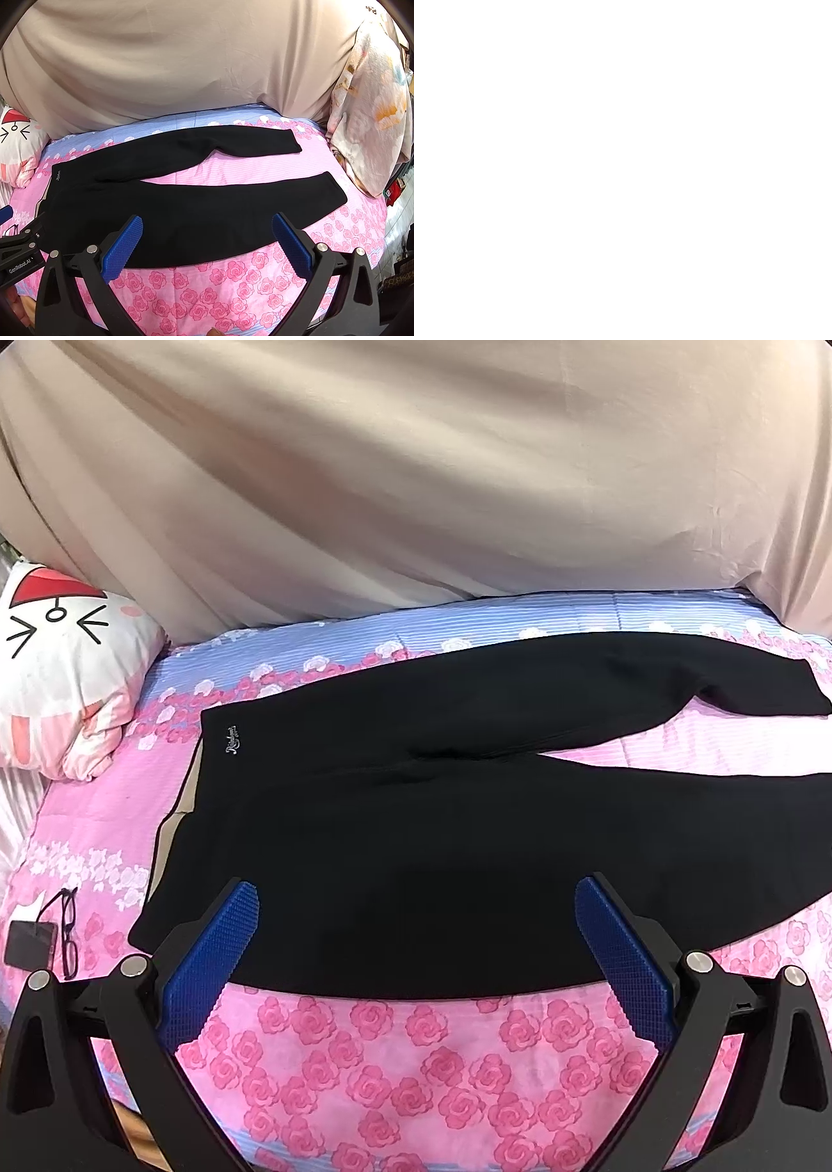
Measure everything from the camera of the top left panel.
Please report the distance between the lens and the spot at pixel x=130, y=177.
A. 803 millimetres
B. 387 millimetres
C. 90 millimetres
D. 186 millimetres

B.

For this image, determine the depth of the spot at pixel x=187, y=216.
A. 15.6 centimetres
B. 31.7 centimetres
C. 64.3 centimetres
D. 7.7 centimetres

B.

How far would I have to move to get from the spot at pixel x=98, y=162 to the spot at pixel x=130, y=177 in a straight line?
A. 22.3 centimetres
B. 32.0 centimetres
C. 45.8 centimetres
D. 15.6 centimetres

D.

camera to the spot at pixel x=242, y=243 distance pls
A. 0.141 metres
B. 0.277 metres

B.

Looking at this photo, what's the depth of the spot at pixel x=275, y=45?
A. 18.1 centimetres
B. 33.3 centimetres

B.

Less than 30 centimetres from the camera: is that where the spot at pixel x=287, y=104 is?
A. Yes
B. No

B.

